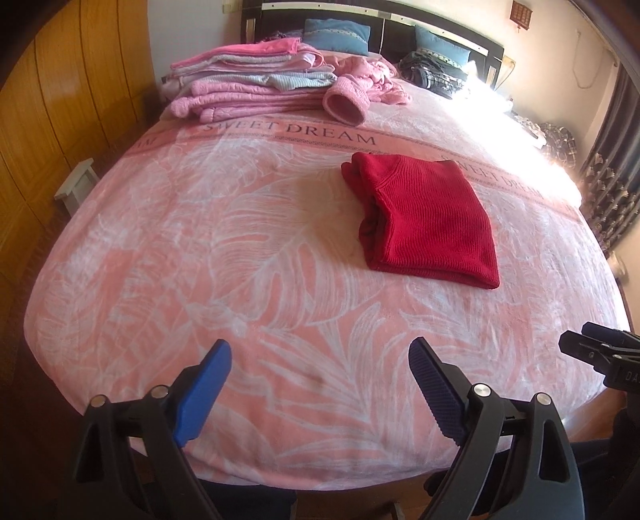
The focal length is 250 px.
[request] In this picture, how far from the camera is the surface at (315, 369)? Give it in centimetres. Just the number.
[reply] 23.1
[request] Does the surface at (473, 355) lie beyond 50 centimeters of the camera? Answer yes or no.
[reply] No
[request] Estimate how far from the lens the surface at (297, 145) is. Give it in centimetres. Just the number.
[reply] 45.0
